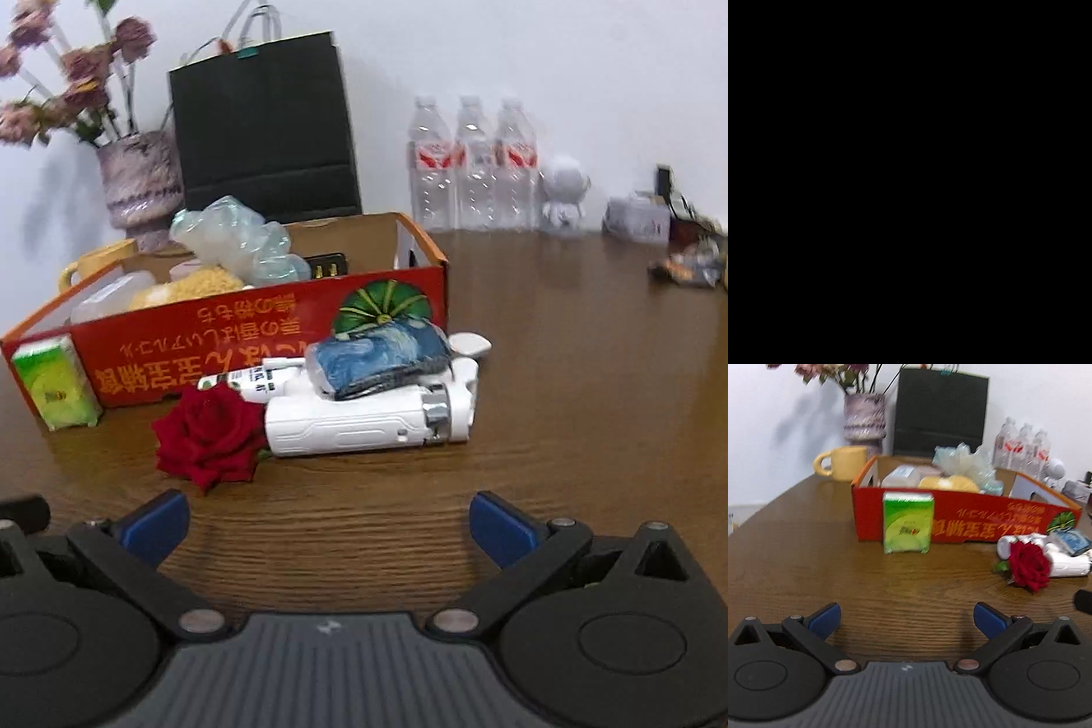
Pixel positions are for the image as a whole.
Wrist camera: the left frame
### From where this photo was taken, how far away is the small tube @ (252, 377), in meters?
About 0.247 meters from the camera.

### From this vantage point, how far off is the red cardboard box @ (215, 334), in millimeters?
Looks like 256 millimeters.

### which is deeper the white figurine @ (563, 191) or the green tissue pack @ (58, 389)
Farther: the white figurine

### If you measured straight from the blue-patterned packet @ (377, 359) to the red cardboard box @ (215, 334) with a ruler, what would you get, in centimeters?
10.7 centimeters or so.

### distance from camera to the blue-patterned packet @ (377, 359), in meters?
The depth is 0.208 meters.

